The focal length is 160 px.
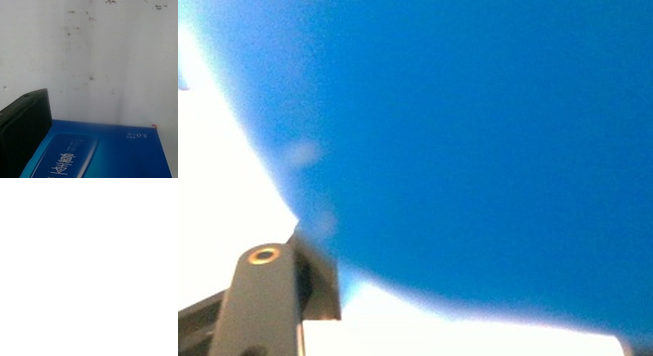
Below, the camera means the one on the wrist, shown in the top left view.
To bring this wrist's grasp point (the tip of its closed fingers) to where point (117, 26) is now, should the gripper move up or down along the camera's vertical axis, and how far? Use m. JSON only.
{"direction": "up", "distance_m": 0.099}

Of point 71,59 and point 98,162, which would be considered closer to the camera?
point 98,162

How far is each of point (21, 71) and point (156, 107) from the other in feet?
0.767

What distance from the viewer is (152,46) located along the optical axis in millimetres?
229

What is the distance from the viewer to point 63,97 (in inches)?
11.15

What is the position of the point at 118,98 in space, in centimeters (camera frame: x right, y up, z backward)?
(4.9, -1.7, -26.3)

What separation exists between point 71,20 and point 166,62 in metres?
0.157

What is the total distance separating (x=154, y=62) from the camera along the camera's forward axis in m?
0.234

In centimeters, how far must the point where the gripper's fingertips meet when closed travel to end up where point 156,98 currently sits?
16.3

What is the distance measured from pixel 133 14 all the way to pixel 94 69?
0.328 ft

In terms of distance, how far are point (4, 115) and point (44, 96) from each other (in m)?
0.023

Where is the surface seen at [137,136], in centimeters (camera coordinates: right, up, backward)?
(7.5, -7.3, -24.0)

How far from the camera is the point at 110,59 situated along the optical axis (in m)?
0.248

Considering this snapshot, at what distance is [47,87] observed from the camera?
0.284m

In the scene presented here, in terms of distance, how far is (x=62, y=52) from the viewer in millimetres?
262

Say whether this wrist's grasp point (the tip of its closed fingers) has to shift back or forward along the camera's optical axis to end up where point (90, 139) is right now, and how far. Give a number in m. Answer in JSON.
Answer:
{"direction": "forward", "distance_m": 0.125}

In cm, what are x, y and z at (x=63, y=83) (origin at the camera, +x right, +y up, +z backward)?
(-4.1, 0.9, -27.6)

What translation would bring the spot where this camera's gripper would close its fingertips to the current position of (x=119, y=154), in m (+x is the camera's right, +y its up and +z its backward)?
(0.012, -0.078, -0.093)

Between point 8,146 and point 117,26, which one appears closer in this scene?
point 8,146

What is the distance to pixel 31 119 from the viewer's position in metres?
0.080

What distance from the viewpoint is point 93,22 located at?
0.239 meters

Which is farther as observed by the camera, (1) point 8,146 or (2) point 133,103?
(2) point 133,103

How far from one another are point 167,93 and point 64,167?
0.598 ft

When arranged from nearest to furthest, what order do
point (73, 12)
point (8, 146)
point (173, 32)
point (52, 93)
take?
point (8, 146)
point (173, 32)
point (73, 12)
point (52, 93)

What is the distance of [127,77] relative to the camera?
9.83 inches

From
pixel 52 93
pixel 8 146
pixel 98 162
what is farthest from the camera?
pixel 52 93

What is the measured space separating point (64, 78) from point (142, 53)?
0.132m
